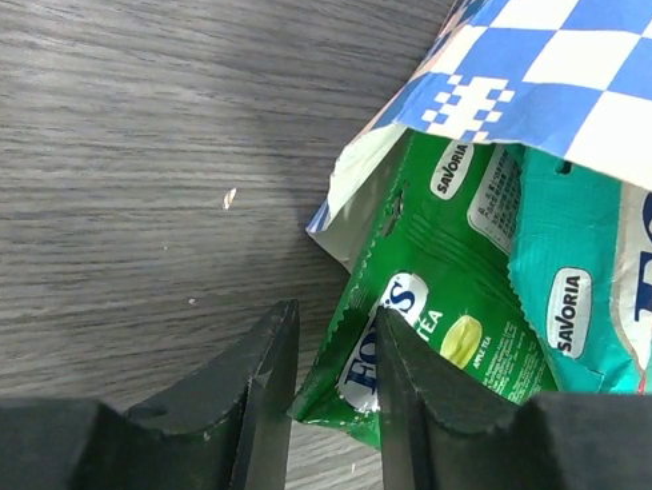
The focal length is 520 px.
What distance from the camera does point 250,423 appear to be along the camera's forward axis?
0.247 ft

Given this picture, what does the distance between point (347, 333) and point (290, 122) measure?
6.0cm

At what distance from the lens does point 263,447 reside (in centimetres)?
8.5

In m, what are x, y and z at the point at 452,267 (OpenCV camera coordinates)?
(0.035, 0.006, 0.145)

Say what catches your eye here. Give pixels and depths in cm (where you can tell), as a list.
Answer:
- teal packet (594, 279): 12.9 cm
- green packet (426, 333)

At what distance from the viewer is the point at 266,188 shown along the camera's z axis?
0.144m

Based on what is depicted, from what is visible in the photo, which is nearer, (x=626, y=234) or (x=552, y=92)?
(x=552, y=92)

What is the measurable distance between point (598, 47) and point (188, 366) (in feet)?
0.374

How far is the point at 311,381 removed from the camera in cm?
13.3

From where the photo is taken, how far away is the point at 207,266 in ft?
0.447

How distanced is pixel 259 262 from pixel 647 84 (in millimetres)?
102

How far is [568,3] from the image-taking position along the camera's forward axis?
0.080 m

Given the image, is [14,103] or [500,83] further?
[14,103]

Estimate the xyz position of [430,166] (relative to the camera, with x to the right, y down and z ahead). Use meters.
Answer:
(0.029, -0.021, 0.143)

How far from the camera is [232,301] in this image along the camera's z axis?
5.58 inches

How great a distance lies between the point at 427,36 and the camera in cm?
17.4

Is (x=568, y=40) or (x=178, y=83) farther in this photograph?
(x=178, y=83)

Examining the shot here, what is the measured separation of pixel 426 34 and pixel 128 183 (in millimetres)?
109
